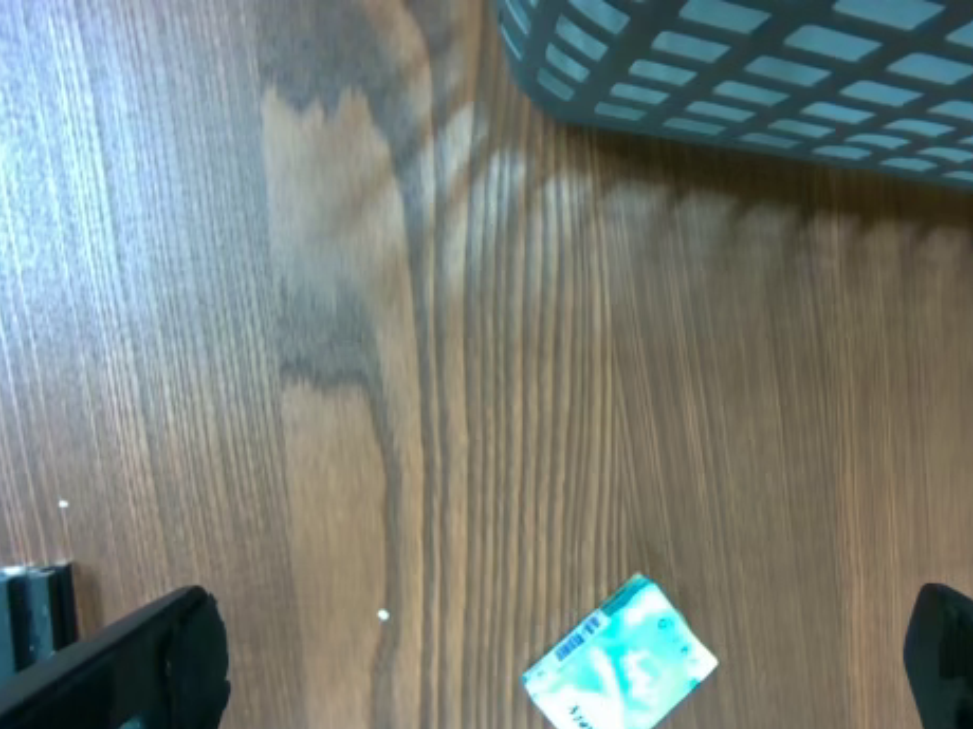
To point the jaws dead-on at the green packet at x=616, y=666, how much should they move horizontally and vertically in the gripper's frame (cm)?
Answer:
right by 2.3 cm, down by 17.7 cm
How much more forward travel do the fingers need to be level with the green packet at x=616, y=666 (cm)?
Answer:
about 14.8 cm
